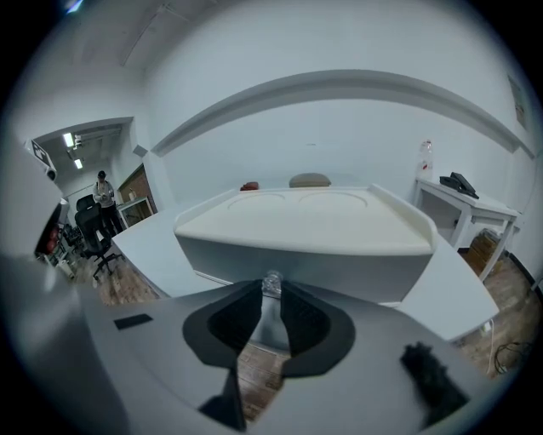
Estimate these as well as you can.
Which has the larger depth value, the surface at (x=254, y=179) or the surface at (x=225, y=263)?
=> surface at (x=254, y=179)
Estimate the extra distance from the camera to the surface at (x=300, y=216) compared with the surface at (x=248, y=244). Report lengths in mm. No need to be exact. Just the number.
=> 33
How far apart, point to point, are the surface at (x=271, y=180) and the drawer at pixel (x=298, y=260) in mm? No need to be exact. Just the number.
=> 1054
